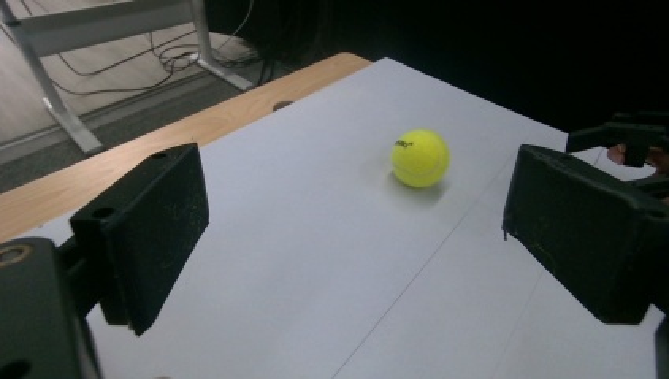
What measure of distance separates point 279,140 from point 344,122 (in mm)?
103

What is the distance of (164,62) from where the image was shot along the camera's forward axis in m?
2.005

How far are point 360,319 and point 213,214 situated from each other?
0.597 ft

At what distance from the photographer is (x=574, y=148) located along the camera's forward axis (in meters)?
0.381

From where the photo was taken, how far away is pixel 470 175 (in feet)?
1.452

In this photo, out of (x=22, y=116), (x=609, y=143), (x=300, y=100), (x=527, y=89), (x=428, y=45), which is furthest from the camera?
(x=22, y=116)

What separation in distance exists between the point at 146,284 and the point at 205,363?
22.0 cm

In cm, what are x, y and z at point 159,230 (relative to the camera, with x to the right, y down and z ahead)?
(-3.8, 0.9, 7.5)

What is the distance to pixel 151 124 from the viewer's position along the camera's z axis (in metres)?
1.578

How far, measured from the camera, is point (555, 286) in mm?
331

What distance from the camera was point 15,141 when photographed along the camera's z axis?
139.4 centimetres

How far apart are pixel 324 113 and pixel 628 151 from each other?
0.369 m

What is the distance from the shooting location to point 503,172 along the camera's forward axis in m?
0.454

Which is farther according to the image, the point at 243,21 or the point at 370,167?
the point at 243,21

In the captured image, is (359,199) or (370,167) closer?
(359,199)

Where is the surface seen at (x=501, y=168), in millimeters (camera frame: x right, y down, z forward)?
(223, -28, 458)

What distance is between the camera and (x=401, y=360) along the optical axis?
0.881 feet

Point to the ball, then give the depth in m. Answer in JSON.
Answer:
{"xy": [420, 159], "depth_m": 0.375}
